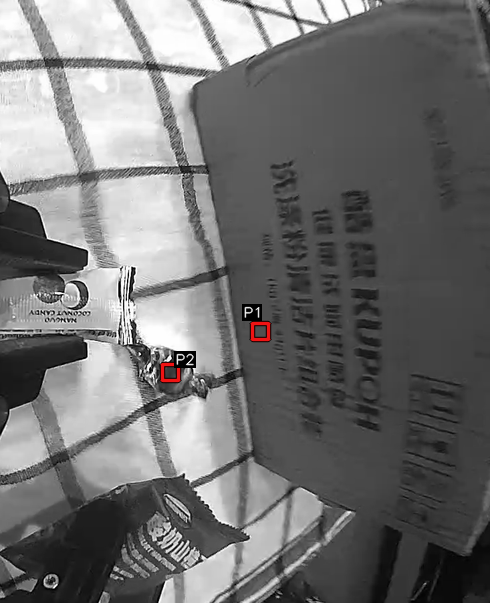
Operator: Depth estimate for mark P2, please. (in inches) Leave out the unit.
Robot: 7.6
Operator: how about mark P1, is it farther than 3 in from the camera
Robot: yes
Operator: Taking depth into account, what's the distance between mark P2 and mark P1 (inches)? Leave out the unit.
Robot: 2.1
